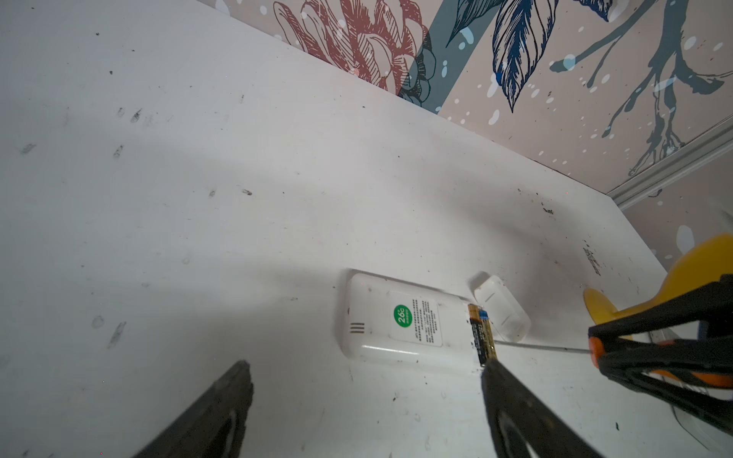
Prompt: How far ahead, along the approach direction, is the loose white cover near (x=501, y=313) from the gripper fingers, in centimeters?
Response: about 12.4 centimeters

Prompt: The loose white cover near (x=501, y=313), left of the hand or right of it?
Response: right

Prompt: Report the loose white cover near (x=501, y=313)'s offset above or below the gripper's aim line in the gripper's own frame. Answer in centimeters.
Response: down: 9.8 centimeters

